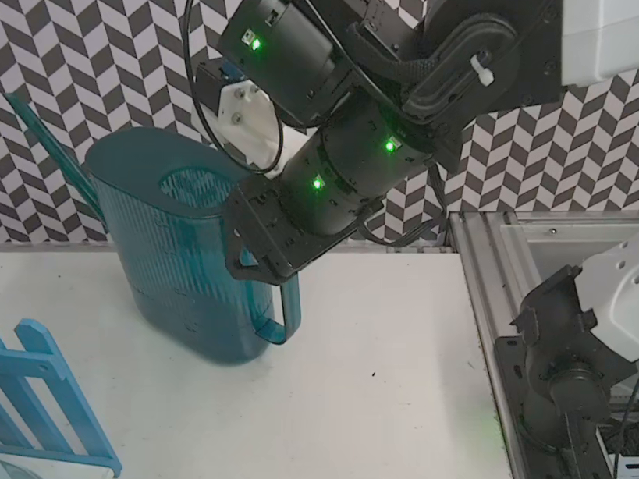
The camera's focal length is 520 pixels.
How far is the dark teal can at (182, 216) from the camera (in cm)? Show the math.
Real size ≈ 22.5 cm
Opposite edges: (143, 127), (246, 361)
Apparent size = √((246 - 143)² + (361 - 127)²) = 256 px
Depth = focal length · real size / apparent size = 520 · 22.5 / 256 = 45.7 cm
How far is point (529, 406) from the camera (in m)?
0.426
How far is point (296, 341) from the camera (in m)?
0.532
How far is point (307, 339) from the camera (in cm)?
53.5
